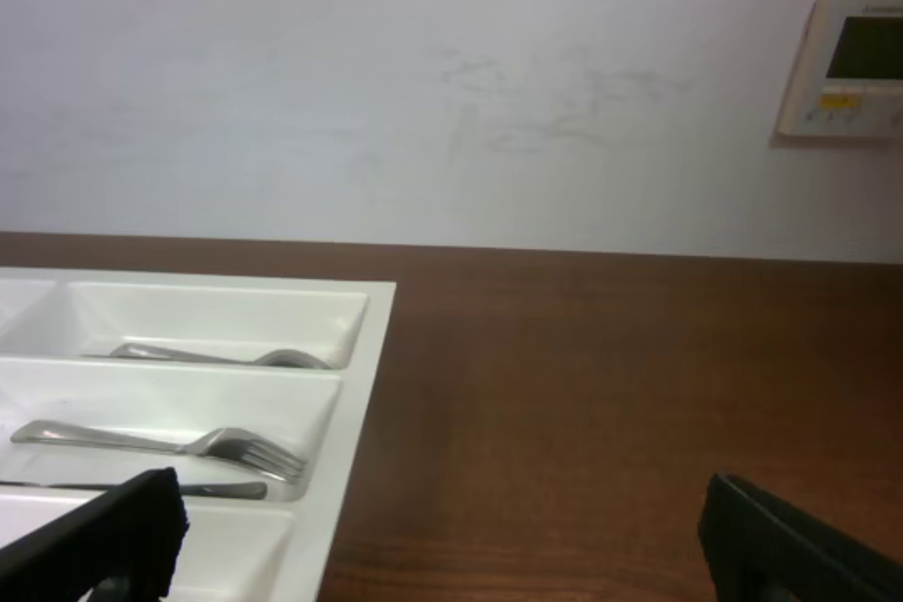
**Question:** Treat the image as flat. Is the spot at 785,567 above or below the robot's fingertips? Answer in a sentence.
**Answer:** The spot at 785,567 appears below the robot's fingertips in the image.

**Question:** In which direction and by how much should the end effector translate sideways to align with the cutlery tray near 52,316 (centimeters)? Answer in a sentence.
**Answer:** Laterally, the cutlery tray lies away from the gripper tips by 29.1 cm to the left.

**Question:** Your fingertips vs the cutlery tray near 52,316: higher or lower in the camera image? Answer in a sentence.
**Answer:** In the camera image, the fingertips appear lower than the cutlery tray near 52,316.

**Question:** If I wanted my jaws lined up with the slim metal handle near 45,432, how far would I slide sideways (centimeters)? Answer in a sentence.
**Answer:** The off-center distance of the slim metal handle near 45,432 from the gripper centerline is 24.6 cm to the left.

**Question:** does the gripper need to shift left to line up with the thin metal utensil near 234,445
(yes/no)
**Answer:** yes

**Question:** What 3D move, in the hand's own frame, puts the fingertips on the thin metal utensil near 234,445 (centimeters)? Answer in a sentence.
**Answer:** Using the gripper's own axes, the move from the fingertips to the thin metal utensil near 234,445 is 12.3 cm to the left, 14.5 cm down and 18.7 cm forward.

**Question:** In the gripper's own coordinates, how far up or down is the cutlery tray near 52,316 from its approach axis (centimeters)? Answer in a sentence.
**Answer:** The up/down move of the end effector in its own frame that lines it up with the cutlery tray near 52,316 is 10.9 cm down.

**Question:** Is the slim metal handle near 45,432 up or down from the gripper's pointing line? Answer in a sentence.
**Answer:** In the gripper frame, the vertical direction toward the slim metal handle near 45,432 is down.

